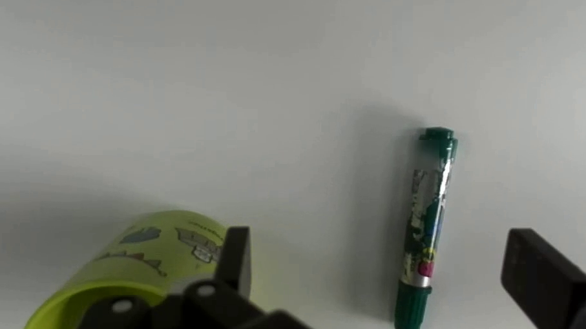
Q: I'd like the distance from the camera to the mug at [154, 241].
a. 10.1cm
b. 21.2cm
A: b
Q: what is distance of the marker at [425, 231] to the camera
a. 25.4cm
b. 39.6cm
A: a
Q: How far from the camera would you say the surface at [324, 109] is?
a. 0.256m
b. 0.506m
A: a
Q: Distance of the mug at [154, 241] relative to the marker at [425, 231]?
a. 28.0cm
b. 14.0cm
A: b
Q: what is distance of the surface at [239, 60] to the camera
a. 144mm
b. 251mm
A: b
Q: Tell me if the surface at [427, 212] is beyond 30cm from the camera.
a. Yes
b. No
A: b
